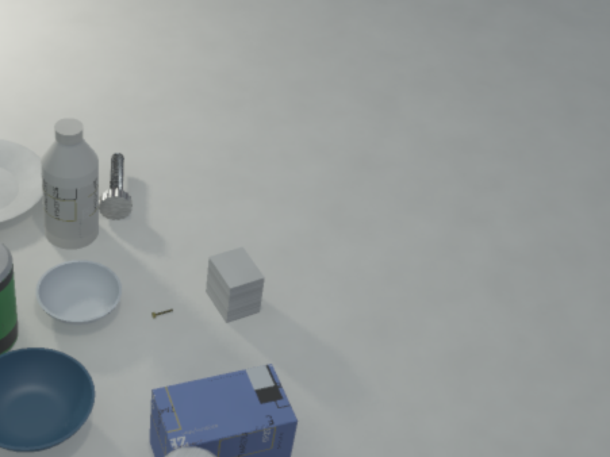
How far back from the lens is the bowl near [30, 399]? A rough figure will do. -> about 0.99m
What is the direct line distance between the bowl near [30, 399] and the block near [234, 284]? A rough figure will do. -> about 0.23m
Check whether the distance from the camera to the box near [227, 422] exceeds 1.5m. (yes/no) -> no
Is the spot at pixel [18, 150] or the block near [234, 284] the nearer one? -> the block near [234, 284]
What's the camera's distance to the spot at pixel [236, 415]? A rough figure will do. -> about 0.92m
